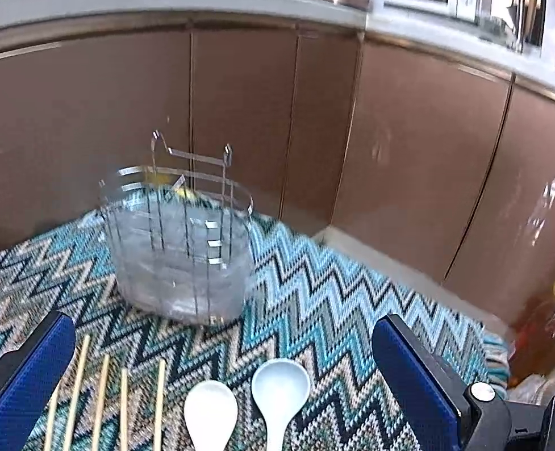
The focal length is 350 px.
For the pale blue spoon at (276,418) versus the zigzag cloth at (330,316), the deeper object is the zigzag cloth.
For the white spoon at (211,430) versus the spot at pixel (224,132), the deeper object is the spot at pixel (224,132).
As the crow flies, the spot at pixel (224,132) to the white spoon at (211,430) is 536 mm.
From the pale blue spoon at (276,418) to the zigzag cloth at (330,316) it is 146 mm.
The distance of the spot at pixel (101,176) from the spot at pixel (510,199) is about 948 mm.
